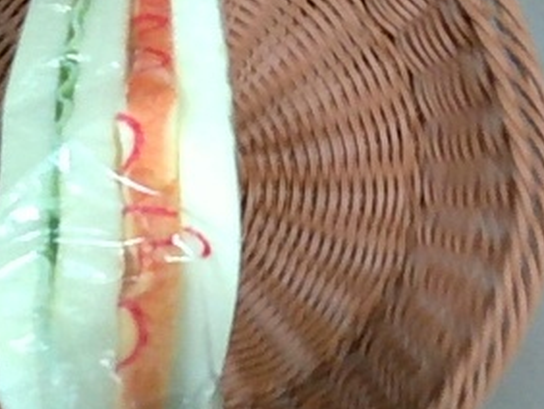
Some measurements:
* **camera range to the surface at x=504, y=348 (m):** 0.284
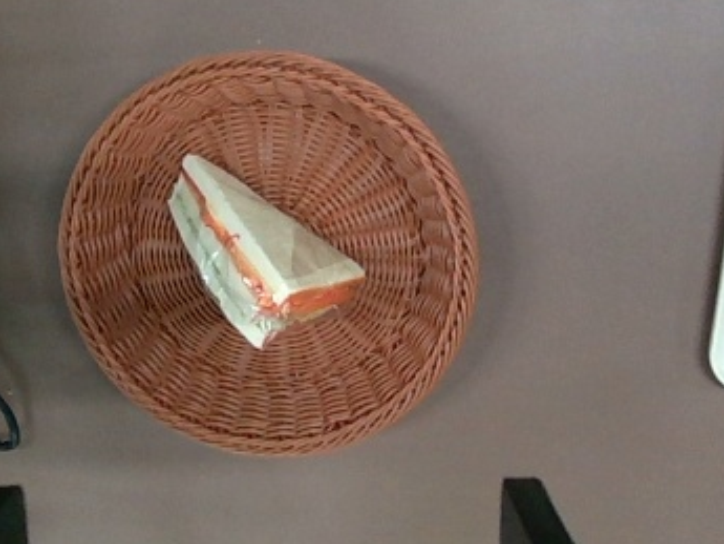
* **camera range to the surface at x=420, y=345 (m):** 0.596
